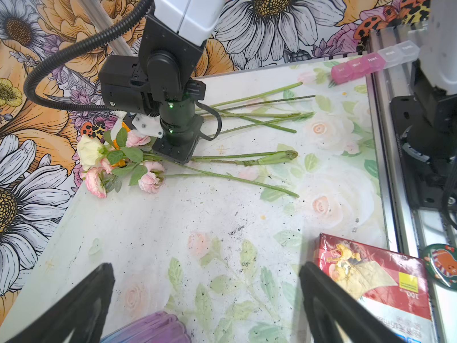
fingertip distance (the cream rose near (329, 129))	0.392 m.
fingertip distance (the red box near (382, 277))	0.252 m.
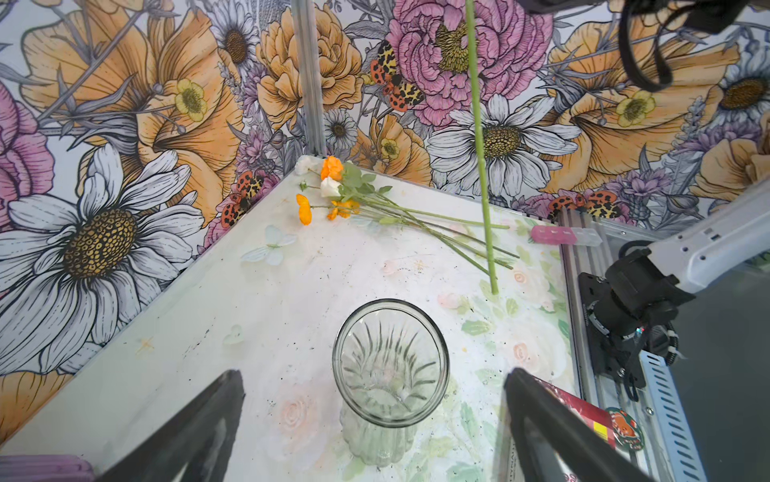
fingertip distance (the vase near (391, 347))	0.187 m.
